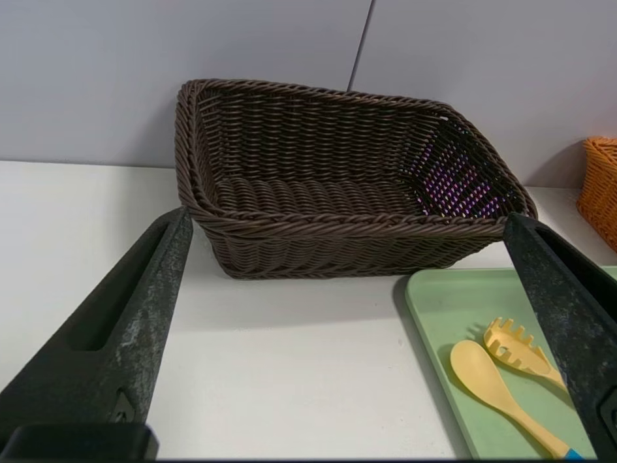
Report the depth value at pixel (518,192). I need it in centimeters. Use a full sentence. Relative to the camera, pixel (518,192) sits at a depth of 36.8 cm.
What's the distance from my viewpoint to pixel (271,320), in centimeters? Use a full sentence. The distance between the lens and pixel (271,320) is 33.9 cm.
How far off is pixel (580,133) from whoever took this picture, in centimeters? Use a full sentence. The distance between the lens and pixel (580,133) is 54.0 cm.
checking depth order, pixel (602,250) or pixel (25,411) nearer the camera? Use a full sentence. In this photo, of pixel (602,250) and pixel (25,411), the one closer to the camera is pixel (25,411).
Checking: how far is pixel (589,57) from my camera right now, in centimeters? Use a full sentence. The distance from the camera to pixel (589,57) comes out to 46.3 cm.
